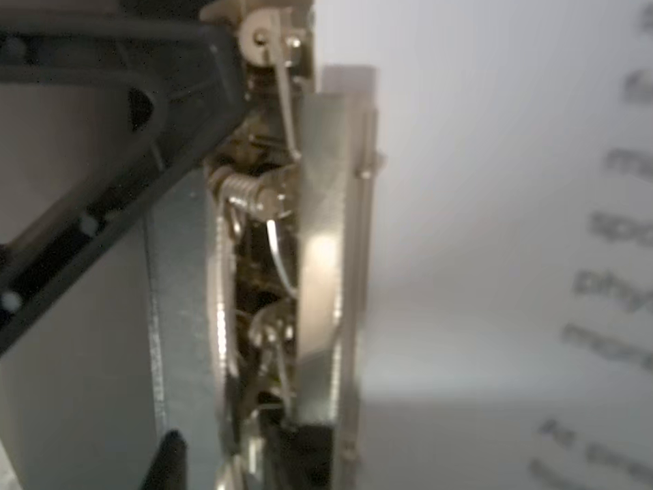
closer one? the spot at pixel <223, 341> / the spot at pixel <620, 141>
spot at pixel <620, 141>
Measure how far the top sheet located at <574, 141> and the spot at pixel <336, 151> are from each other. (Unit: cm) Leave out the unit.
2.8
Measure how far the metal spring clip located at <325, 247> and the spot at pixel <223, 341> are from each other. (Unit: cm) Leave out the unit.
3.1
